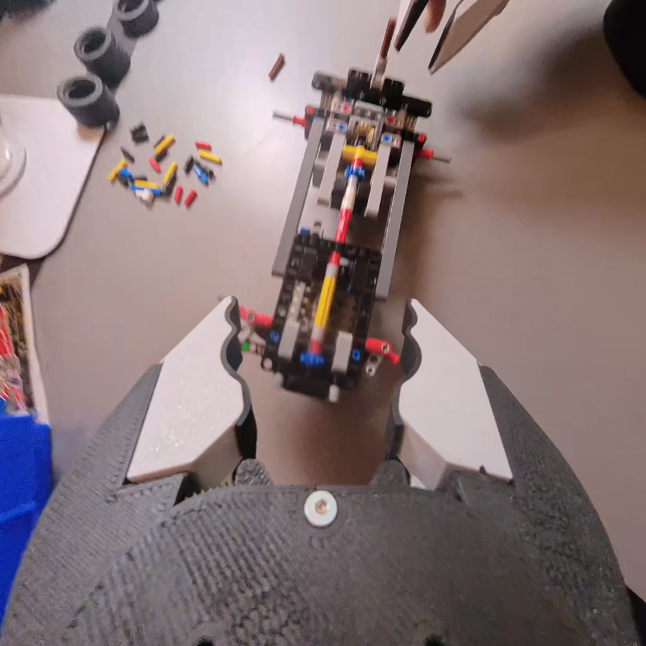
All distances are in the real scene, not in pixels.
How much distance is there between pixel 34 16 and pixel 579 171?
0.593 m

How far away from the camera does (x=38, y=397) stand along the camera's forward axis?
0.764 ft

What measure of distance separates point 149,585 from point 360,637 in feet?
0.105

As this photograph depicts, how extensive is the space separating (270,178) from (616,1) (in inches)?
12.18

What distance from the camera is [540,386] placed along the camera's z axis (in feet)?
0.616

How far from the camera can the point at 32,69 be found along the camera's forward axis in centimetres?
30.1

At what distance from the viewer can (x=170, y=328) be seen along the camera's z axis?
23.0 centimetres

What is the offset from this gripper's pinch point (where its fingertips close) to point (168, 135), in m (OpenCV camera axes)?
(-0.150, -0.168, 0.111)

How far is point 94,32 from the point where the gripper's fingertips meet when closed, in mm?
375

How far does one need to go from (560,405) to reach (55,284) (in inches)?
16.72

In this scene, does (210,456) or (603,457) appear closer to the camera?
(210,456)

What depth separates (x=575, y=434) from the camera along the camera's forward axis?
0.180 metres

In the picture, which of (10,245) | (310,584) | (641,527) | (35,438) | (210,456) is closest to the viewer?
(310,584)

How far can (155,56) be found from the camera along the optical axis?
28.2 cm

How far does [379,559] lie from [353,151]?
208 mm

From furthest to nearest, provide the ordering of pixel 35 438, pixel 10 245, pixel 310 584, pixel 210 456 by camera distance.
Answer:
pixel 10 245 > pixel 35 438 > pixel 210 456 > pixel 310 584

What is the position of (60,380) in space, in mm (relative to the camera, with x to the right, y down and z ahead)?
(-227, 49, 234)

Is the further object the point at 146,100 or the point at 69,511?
the point at 146,100

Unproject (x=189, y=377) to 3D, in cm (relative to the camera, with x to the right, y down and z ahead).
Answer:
(-4.1, 1.7, 8.3)

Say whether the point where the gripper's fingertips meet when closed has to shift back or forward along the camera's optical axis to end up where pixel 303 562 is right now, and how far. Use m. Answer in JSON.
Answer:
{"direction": "back", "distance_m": 0.109}

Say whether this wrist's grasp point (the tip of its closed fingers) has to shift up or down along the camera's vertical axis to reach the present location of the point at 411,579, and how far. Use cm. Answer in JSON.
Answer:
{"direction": "down", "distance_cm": 5.4}

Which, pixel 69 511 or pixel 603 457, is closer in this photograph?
pixel 69 511

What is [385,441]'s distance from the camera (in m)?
0.192

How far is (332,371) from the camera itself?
0.153 meters

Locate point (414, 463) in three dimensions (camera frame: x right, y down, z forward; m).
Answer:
(0.023, 0.036, 0.069)

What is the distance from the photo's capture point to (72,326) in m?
0.241

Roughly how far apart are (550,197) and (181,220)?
0.305 m
